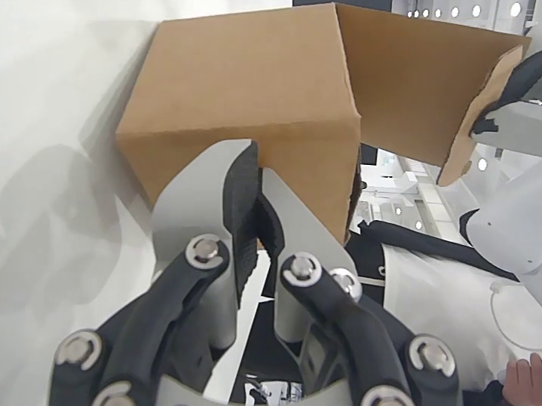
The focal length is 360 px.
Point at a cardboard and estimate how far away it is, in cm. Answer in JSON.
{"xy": [307, 82], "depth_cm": 12.4}
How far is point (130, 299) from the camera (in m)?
0.16
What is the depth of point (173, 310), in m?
0.07
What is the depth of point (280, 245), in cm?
9.5
